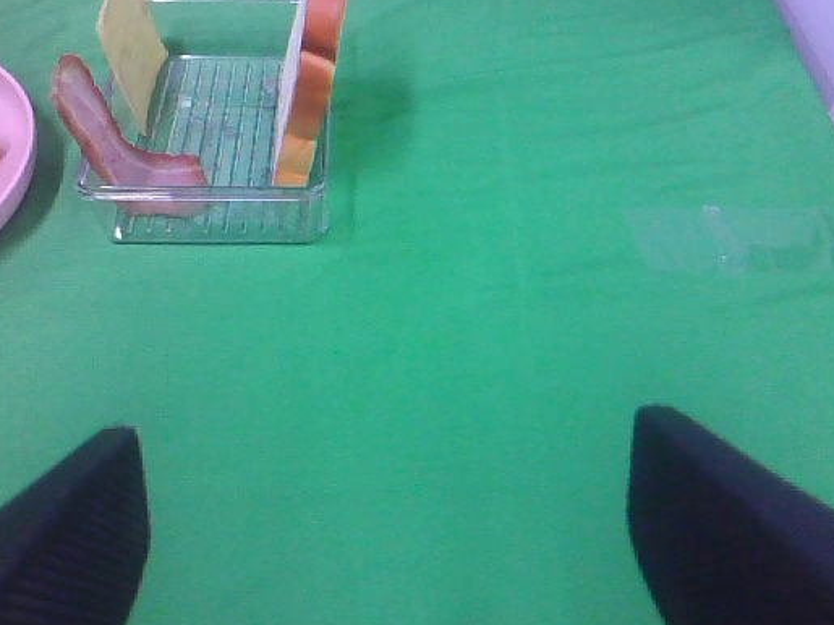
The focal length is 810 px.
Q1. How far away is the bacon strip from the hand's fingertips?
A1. 379 mm

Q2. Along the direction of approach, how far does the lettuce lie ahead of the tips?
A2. I can't tell, because I don't see any lettuce.

